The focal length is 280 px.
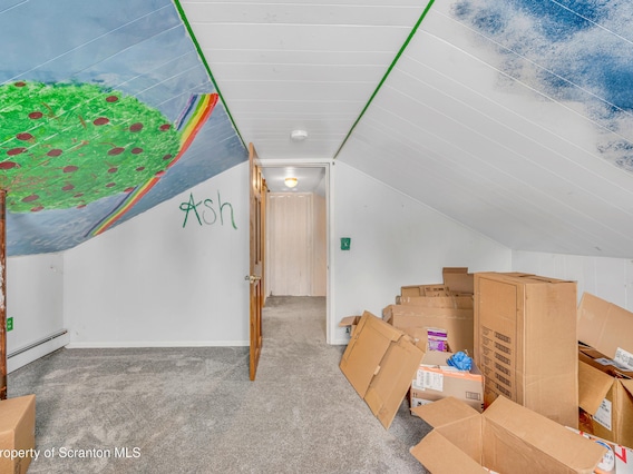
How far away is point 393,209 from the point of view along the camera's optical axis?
3171 mm

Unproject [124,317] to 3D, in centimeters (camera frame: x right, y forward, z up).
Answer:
(-210, 300, -88)

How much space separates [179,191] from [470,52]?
2.77 m

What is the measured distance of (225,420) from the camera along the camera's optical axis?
1.83 m

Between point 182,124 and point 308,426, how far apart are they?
2.08 meters

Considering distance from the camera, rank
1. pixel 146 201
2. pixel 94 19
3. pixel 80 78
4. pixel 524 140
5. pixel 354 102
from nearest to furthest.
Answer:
pixel 94 19 → pixel 80 78 → pixel 524 140 → pixel 354 102 → pixel 146 201

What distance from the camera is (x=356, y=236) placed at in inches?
124

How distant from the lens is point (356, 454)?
1.59 m

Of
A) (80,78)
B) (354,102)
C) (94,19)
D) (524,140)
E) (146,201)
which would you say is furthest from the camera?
(146,201)

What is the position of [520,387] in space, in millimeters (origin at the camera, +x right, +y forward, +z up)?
(1108, 1609, -823)

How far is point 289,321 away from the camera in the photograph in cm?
391

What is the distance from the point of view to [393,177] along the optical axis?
280 cm

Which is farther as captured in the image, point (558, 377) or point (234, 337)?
point (234, 337)

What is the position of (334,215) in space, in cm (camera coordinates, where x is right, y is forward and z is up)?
(19, 311, 24)

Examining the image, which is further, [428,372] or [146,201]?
[146,201]

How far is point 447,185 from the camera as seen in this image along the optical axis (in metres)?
2.35

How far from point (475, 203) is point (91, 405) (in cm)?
328

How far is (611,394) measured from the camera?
1529 millimetres

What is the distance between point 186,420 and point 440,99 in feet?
7.91

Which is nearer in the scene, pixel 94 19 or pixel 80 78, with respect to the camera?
pixel 94 19

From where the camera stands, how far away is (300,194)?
5459 mm

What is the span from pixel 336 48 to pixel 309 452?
2.09 meters

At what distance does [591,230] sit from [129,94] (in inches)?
107
